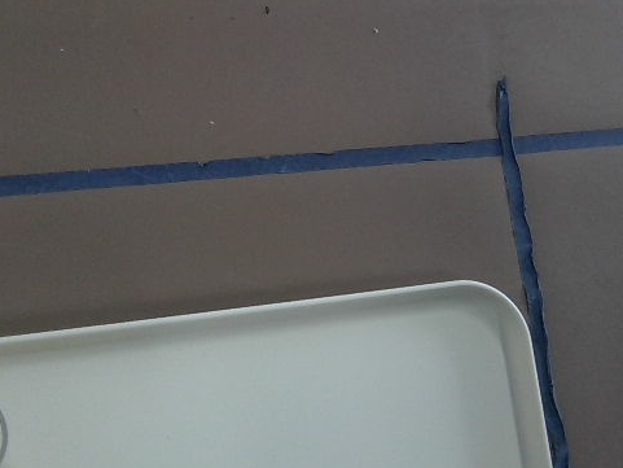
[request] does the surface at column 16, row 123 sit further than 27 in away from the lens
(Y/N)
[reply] N.
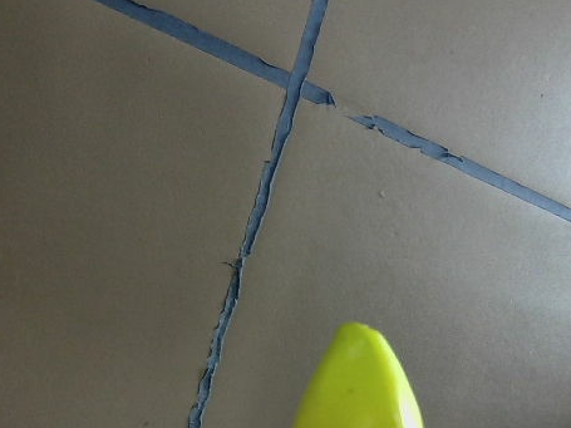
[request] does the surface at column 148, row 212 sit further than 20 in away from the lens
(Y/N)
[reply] N.
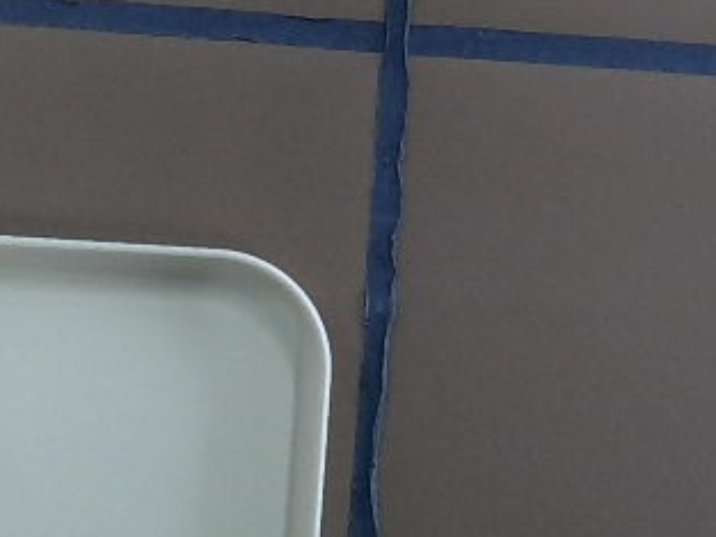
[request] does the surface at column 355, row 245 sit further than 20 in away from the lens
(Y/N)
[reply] N.
